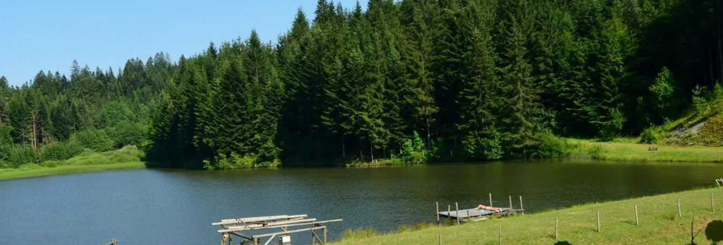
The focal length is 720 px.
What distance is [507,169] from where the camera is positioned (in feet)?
237

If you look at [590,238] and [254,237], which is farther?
[590,238]

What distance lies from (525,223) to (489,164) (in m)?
44.9

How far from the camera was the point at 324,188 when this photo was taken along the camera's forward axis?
64.6 meters

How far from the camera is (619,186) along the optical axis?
2061 inches

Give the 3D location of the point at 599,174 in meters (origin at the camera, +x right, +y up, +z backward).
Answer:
(19.60, -4.30, -61.31)

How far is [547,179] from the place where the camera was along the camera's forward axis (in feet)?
196

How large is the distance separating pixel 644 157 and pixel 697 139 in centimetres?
597

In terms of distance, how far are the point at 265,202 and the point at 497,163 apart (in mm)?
32332

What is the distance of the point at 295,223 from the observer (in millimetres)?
26039

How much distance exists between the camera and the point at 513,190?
54971 mm

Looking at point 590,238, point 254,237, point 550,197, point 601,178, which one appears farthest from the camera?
point 601,178

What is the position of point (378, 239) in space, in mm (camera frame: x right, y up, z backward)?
(786, -5647, -34863)

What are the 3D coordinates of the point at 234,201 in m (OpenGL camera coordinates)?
(-10.72, -6.65, -60.25)

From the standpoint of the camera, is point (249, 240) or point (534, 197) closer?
point (249, 240)

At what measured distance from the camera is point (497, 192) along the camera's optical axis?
178 feet

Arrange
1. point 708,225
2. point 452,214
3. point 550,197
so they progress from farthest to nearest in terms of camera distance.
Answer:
point 550,197 → point 452,214 → point 708,225

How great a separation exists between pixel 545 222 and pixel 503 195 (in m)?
17.2

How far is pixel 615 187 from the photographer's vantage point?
51703 mm

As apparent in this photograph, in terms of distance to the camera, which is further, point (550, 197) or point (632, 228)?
point (550, 197)

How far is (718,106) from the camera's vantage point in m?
74.4

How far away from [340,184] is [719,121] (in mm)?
37359

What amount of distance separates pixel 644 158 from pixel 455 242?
45.6 m
